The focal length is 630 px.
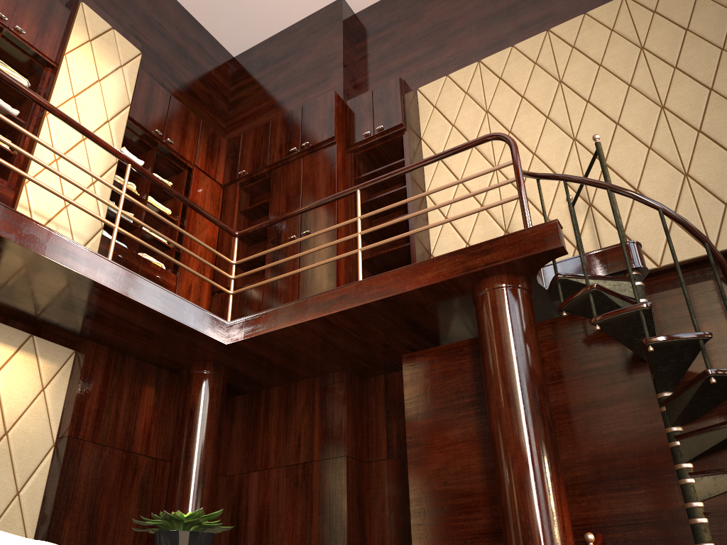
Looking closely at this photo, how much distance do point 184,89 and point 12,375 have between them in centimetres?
364

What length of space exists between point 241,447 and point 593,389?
8.70ft

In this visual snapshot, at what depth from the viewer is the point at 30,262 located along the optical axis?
3.14m

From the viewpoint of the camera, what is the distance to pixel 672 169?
13.4 feet

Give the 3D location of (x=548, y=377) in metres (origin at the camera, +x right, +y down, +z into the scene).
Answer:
(0.99, 0.56, 3.36)

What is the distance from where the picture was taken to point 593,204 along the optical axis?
169 inches

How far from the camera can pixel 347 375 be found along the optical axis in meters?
4.48

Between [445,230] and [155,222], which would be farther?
[155,222]

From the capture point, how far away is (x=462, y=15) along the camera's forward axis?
584 cm

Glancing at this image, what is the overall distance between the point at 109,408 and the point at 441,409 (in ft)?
6.79

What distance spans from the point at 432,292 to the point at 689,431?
1409 mm

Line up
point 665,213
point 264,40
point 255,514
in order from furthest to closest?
point 264,40
point 255,514
point 665,213

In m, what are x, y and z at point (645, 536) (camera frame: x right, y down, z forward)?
(1.26, 1.19, 2.82)

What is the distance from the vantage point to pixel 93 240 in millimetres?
4313

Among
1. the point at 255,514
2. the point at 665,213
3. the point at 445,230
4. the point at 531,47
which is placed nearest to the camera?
the point at 665,213

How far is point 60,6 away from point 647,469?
496 cm

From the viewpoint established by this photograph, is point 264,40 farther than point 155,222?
Yes

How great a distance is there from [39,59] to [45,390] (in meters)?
2.38

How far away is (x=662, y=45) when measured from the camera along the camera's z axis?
4.52 metres

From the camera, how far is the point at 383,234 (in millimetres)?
5039

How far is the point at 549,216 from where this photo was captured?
442 cm

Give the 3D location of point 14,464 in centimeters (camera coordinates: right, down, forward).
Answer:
(-190, 105, 343)

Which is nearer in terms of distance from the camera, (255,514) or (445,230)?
(255,514)
